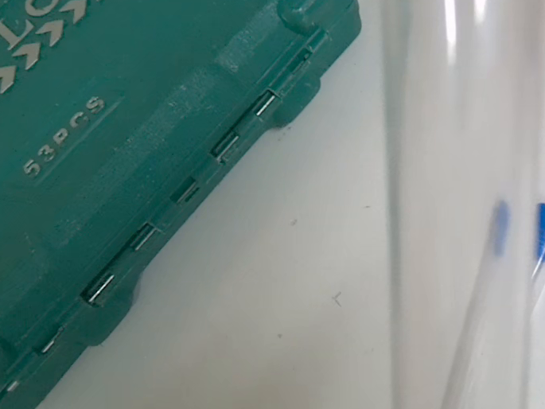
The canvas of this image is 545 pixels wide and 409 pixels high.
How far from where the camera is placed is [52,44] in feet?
0.901

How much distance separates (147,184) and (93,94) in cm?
4.2

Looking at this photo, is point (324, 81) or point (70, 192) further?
point (324, 81)

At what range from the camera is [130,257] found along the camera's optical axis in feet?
0.819

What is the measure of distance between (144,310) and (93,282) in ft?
0.103

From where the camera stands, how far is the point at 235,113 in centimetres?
24.6

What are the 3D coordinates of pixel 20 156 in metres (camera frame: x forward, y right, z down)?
(0.257, -0.091, -0.018)

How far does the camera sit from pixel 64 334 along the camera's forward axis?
9.91 inches

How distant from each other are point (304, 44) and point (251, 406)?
0.481 feet

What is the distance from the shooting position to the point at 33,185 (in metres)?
0.248

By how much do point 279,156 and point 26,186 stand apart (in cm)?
9.7

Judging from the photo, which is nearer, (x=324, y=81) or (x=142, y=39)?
(x=142, y=39)

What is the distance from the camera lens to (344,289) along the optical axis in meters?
0.236

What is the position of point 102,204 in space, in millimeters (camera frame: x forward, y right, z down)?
(238, -59, 0)

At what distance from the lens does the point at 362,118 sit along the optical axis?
262mm

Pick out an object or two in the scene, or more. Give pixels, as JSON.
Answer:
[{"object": "open test tube", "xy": [463, 94]}]

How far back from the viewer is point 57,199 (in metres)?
0.240
